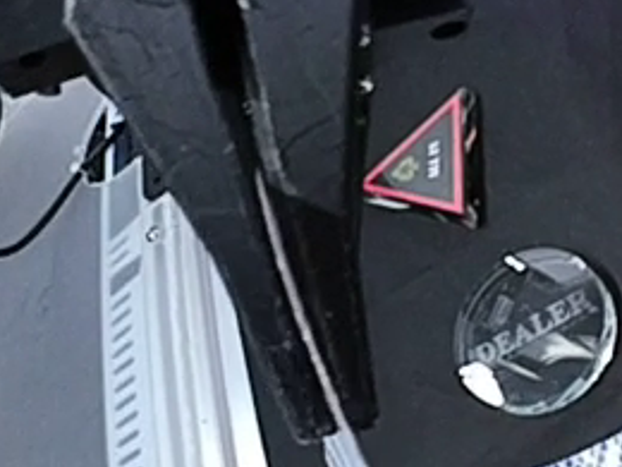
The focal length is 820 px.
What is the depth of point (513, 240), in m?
0.312
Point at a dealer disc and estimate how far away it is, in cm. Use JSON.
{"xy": [537, 331], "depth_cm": 28.1}
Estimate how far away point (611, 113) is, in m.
0.313
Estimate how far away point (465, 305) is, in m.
0.304
